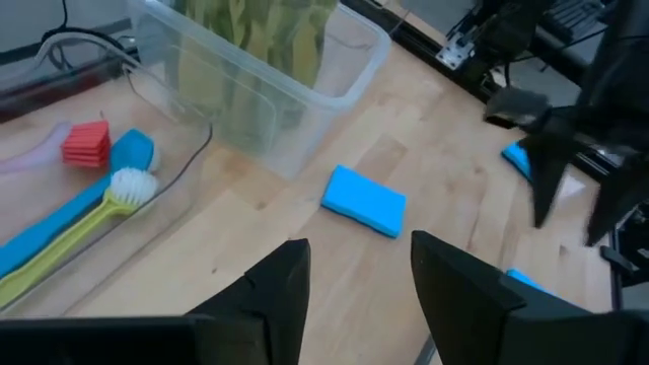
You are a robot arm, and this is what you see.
Before grasping the blue brush at pixel (134, 148), should you move the gripper right? Answer in JSON.
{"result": false}
Fingertips: closer than 50cm to the red brush at pixel (86, 145)? Answer in JSON.
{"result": true}
Quick one: depth of the blue sponge at pixel (357, 198)? I need it in centimetres. Answer in JSON.
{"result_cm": 40.9}
